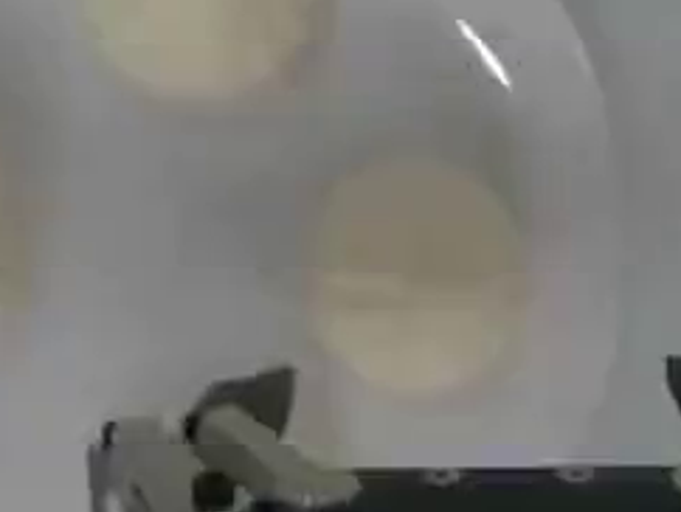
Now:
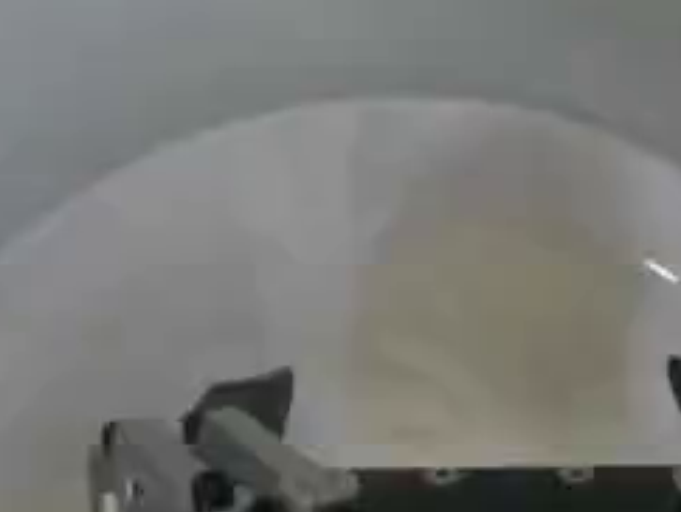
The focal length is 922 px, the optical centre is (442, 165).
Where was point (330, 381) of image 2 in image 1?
[51, 4]
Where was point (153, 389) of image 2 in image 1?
out of view
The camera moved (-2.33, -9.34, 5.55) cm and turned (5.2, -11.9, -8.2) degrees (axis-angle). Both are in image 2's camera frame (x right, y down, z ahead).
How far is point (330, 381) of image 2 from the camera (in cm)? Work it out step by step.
Match in image 1: (51, 4)
Lens distortion: small
Corrected for the turn = (51, 4) rotated by (-5.2, 11.9, 8.2) degrees = (283, 59)
Disparity in y = 59 − 381 = -322 px
Pixels from centre = 59 − 165 = -106 px
Depth = (focal length × move down − pixels from centre × move ahead) ÷ disparity = (922 × (-9.34) − (-106) × 5.55) ÷ (-322) = (-8611.48 − (-588.3)) ÷ (-322) = -8023.18 ÷ (-322) = 24.9 cm
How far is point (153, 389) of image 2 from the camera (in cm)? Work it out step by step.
Match in image 1: out of view, so can't triangulate
Depth ≈ 23.8 cm
